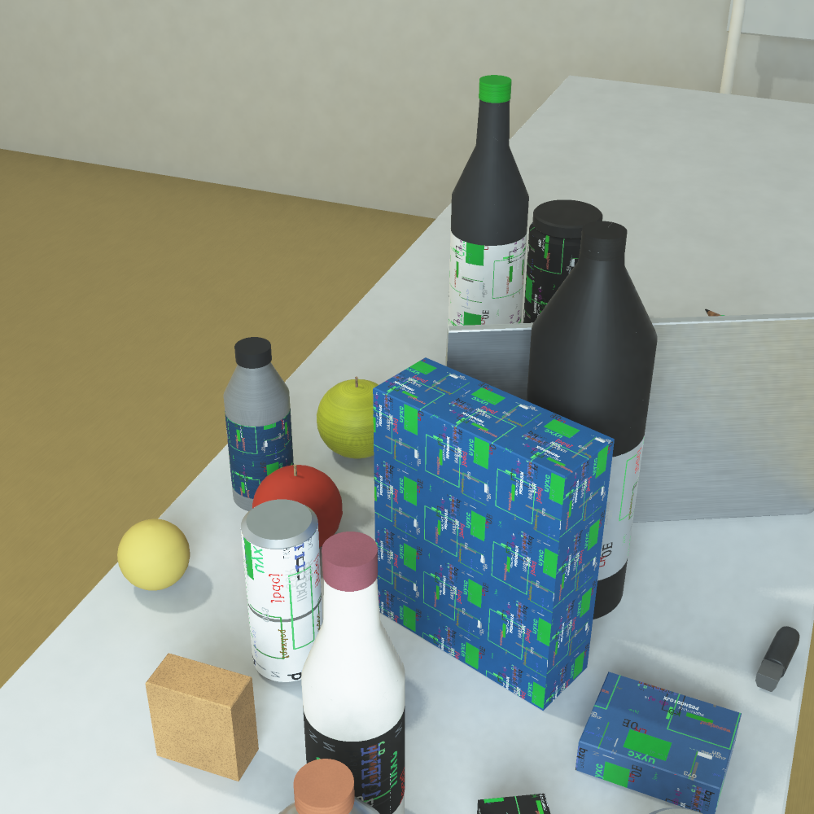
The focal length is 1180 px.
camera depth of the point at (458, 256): 116.6 cm.
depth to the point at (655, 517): 101.8 cm.
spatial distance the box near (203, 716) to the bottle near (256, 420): 28.8 cm.
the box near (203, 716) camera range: 76.2 cm.
